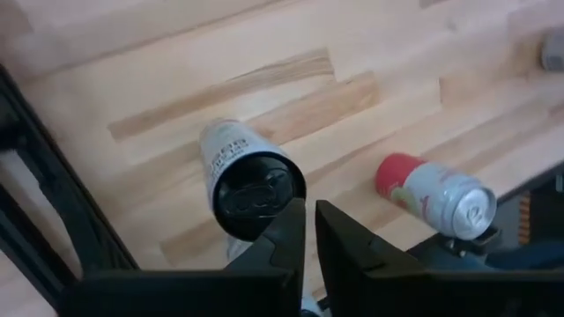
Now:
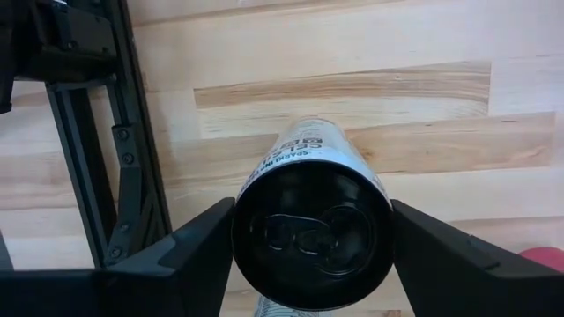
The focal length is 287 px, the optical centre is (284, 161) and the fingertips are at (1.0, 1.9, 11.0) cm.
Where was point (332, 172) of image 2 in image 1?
[258, 157]
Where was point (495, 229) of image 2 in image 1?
[366, 152]
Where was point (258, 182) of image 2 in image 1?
[222, 178]
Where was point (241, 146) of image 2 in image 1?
[170, 159]
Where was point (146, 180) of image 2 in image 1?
[93, 220]
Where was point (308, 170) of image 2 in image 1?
[245, 160]
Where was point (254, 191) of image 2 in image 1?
[220, 184]
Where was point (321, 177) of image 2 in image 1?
[253, 162]
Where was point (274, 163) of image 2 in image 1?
[226, 163]
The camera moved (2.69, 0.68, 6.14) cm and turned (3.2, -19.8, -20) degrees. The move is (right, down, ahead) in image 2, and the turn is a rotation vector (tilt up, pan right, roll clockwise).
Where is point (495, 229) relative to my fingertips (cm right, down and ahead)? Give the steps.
Match in image 1: (366, 152)
Lens distortion: small, but the shift is too small to rely on once the turn is undone
Estimated depth ≈ 24.0 cm
Right of the camera ≈ 18.0 cm
Down from the camera ≈ 5.8 cm
Offset = (right, down, depth) - fingertips = (18.0, 5.8, 24.0) - (1.0, 1.9, 11.0) = (17.0, 3.9, 13.0) cm
Between the fingers? no
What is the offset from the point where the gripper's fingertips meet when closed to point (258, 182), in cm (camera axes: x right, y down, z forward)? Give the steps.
Match in image 1: (222, 178)
Lens distortion: small
Corrected for the turn = (222, 178) rotated by (-3.2, 19.8, 20) degrees = (315, 189)
Shift in x = 315 - 258 = 57 px
Pixels from centre = 315 - 284 = 31 px
Depth = (focal length · move right - pixels from centre · move ahead) / shift = (287 · 2.69 - 31 · 6.14) / 57 = (772.03 - 190.34) / 57 = 581.69 / 57 = 10.2 cm
Right of the camera = (x - centre x) · depth / focal length = (258 - 284) · 10.2 / 287 = -0.9 cm
Down from the camera = (y - centre y) · depth / focal length = (182 - 161) · 10.2 / 287 = 0.7 cm
Offset = (right, down, depth) - fingertips = (-0.9, 0.7, 10.2) - (1.0, 1.9, 11.0) = (-1.9, -1.2, -0.8) cm
Between the fingers? maybe
